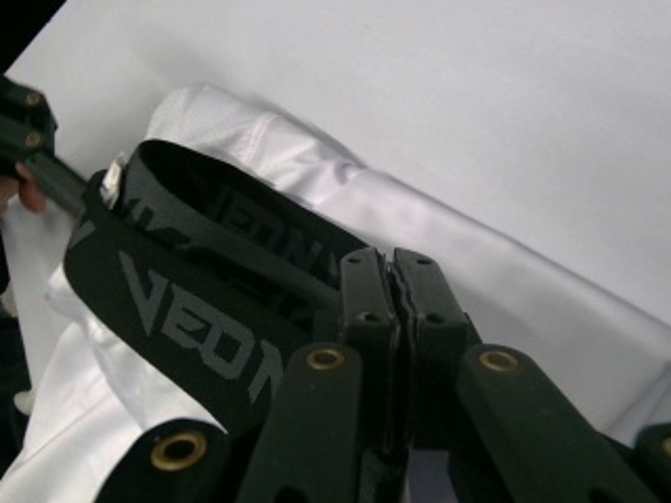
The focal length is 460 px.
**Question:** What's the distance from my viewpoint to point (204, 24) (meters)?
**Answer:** ~0.299 meters

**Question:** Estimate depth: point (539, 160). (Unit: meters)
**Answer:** ~0.144 meters

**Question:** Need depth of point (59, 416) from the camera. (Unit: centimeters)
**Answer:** ~20.8 centimeters

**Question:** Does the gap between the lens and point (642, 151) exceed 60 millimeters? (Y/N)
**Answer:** Y

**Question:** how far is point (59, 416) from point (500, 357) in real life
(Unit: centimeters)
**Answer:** ~21.3 centimeters

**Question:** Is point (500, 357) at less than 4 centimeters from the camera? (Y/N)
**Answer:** N

